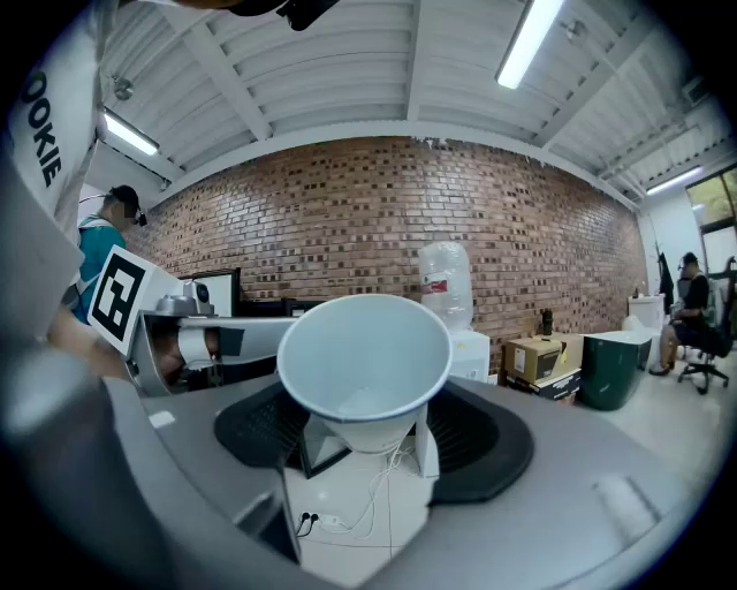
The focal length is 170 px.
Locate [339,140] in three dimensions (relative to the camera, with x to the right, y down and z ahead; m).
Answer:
(-0.260, -1.311, 1.223)

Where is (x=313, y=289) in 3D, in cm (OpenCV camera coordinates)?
(-37.9, -0.7, 116.0)

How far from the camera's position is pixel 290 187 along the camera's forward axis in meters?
1.214

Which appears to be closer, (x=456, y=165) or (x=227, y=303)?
(x=227, y=303)

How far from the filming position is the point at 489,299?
1.105 metres

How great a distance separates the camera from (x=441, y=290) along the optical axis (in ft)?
2.516

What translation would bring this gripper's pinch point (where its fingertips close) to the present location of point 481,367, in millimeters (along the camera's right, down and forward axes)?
(528, 299, 578)

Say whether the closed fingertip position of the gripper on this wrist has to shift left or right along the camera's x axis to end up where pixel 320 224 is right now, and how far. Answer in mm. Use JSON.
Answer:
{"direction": "left", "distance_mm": 341}

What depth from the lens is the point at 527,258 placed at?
3.618 ft

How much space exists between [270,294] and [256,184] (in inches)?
39.34

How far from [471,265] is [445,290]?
555 millimetres

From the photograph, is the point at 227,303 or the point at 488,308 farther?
the point at 488,308

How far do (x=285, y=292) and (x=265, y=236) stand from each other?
47.4cm

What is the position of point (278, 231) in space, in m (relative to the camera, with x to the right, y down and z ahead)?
(-0.691, -0.454, 1.197)

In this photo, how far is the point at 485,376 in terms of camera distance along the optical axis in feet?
2.232

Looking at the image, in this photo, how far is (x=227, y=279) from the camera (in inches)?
33.19

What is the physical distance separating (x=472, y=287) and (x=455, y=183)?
0.820 m

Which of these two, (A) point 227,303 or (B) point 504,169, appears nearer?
(A) point 227,303

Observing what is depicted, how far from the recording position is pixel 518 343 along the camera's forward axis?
3.042ft

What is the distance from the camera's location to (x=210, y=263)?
122.3 cm

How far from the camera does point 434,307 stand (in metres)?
0.789

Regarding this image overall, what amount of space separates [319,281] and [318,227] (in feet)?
1.291

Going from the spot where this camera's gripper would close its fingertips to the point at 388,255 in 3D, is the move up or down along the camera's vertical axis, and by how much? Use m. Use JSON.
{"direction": "up", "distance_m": 0.292}

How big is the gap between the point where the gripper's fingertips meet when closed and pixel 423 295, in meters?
0.822

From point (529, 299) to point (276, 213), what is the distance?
2095mm
